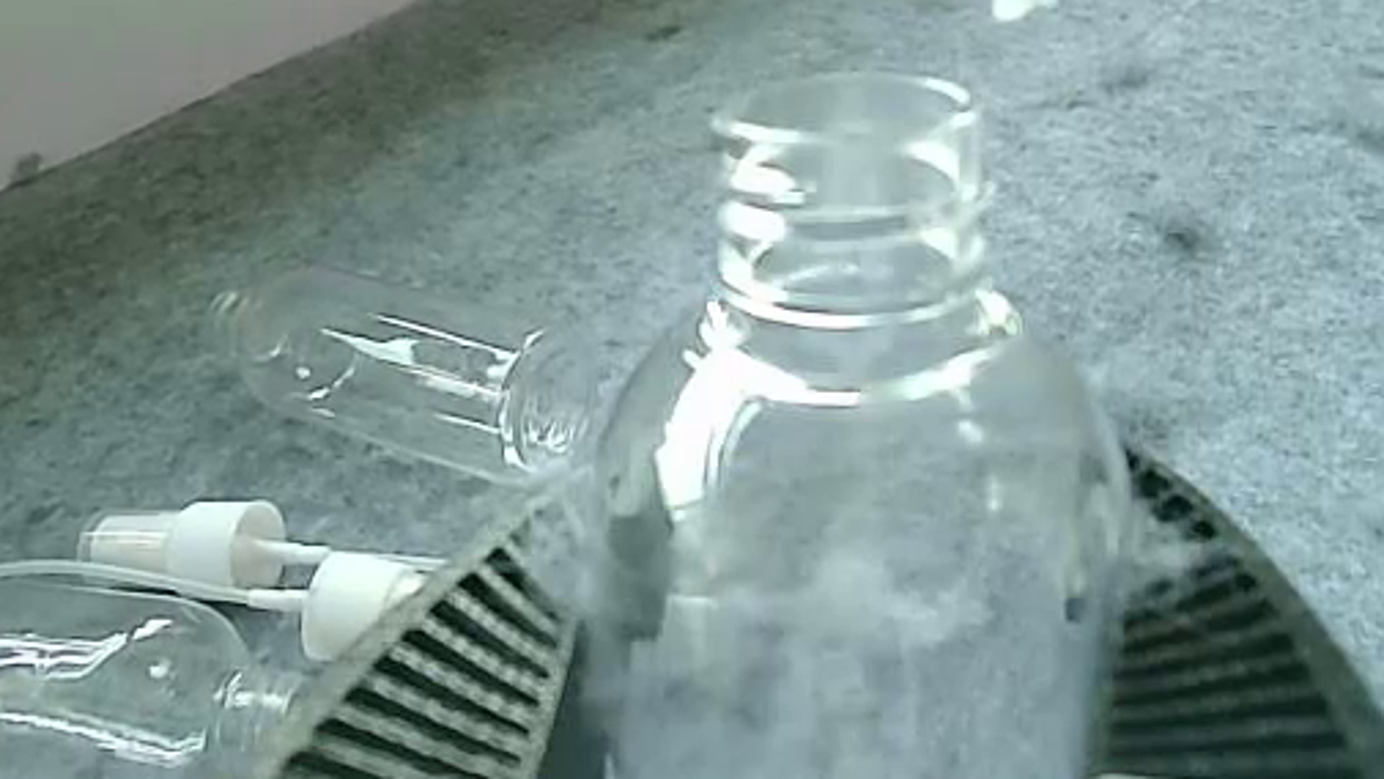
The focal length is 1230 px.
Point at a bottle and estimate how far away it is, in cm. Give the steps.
Location: (957, 580)
Opposite edges: (598, 511), (1130, 511)
Apparent size = 1130 − 598 = 532 px
Real size ≈ 4.8 cm
Distance from the camera = focal length × real size ÷ apparent size = 1230 × 4.8 ÷ 532 = 11.1 cm
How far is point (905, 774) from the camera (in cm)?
10.4
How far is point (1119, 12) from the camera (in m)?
0.54
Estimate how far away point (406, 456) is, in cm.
32.8
